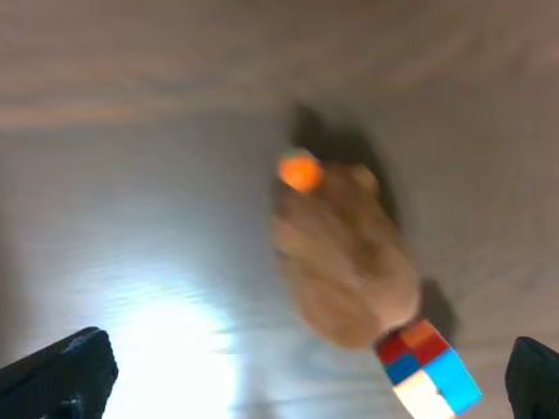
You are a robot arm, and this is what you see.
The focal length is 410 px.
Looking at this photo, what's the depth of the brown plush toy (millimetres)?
about 228 millimeters

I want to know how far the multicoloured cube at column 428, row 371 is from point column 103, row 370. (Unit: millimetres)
about 240 millimeters

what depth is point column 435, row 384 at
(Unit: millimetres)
about 277 millimeters

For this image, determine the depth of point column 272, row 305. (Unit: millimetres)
about 308 millimeters

